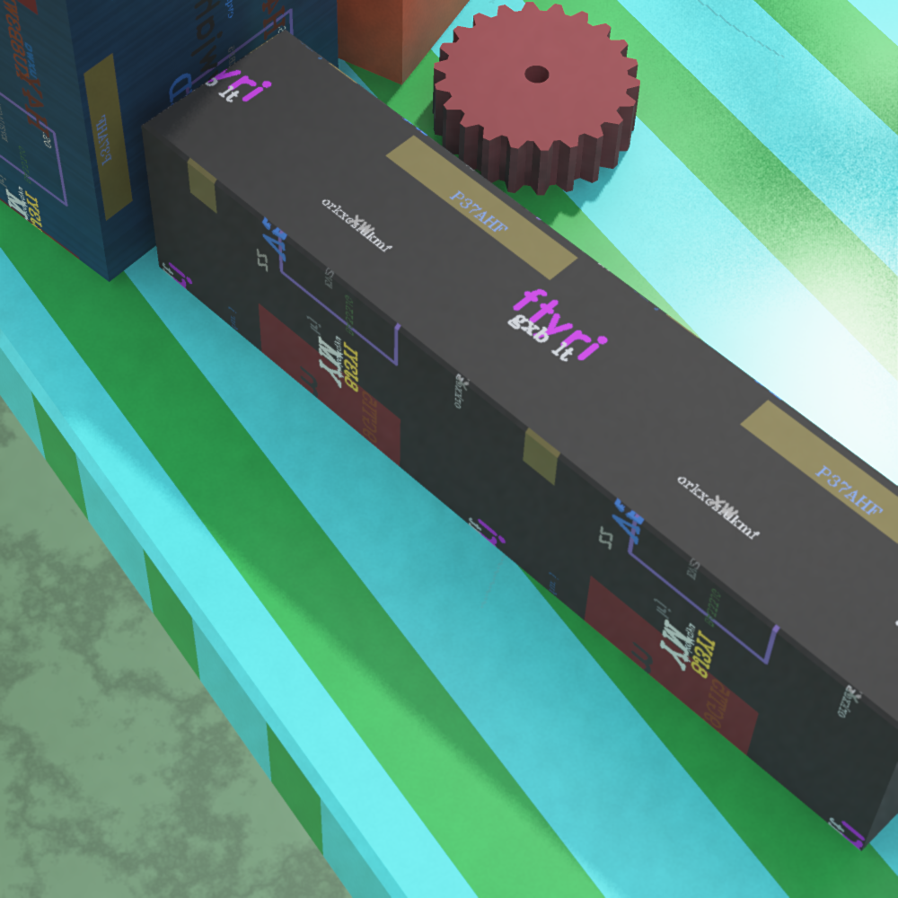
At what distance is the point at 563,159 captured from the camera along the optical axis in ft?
1.672

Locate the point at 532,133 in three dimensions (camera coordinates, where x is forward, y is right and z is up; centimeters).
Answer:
(50.7, 1.9, 7.1)

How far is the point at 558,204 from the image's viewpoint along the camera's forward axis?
515 mm

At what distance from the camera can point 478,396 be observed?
0.426 meters

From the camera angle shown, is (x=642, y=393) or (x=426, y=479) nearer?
(x=642, y=393)

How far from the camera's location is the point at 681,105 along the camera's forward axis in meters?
0.534

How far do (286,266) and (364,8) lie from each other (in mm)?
96

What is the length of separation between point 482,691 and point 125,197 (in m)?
0.134

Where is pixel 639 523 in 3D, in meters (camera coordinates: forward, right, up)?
(0.409, 0.035, -0.014)

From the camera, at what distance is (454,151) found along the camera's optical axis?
1.713 ft

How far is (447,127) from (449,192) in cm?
6.6

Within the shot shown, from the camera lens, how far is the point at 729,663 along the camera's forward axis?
41.6 cm

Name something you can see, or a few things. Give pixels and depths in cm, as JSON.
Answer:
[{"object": "gear", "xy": [535, 97], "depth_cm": 51.4}]

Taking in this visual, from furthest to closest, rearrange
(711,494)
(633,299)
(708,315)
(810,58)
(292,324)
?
(810,58) → (708,315) → (292,324) → (633,299) → (711,494)

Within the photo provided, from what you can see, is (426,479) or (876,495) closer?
(876,495)

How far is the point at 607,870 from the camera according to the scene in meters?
0.419

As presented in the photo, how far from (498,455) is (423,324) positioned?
29 millimetres

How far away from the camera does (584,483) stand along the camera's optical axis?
1.363 feet
